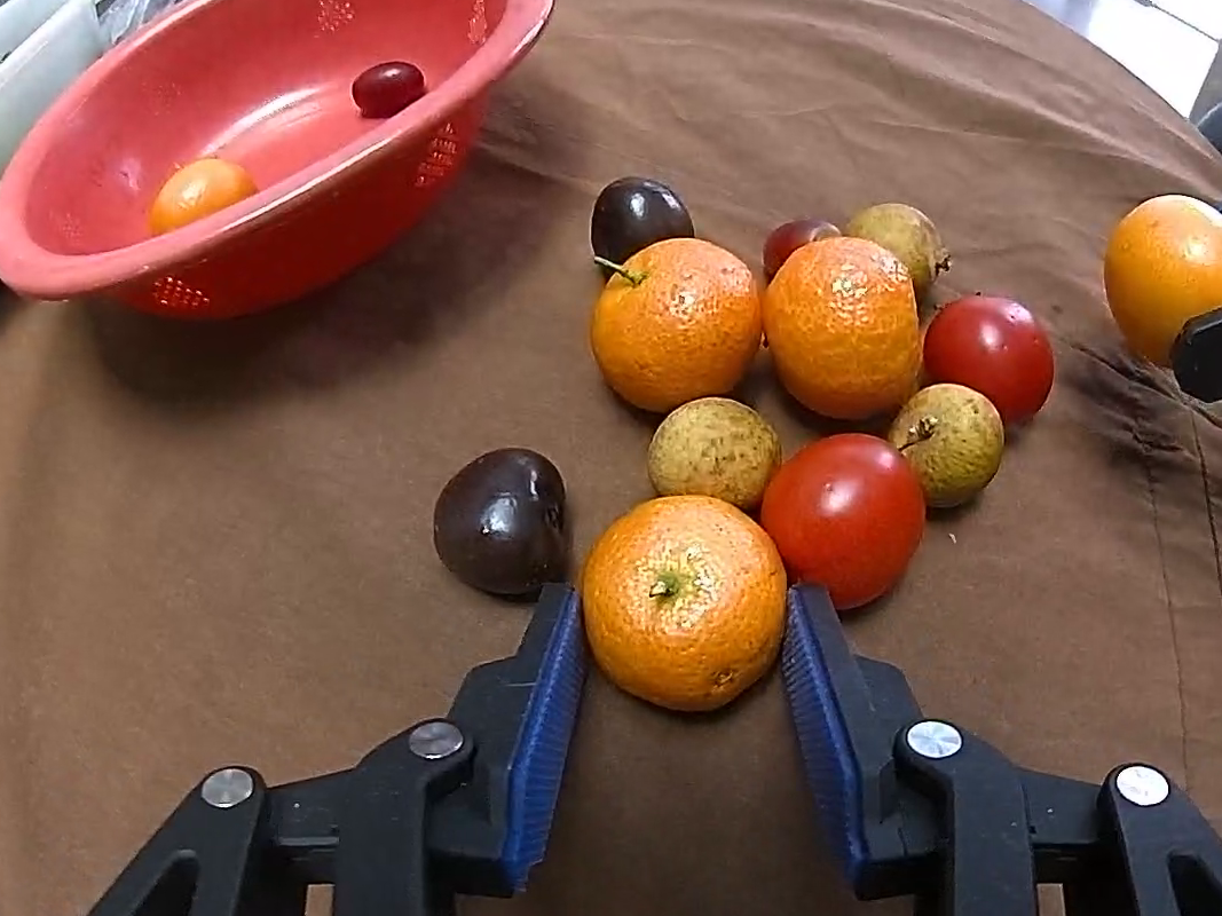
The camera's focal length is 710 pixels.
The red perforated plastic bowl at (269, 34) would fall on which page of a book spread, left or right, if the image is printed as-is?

left

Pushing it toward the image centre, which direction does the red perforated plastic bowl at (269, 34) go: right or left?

right

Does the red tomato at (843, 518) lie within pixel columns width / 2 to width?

yes

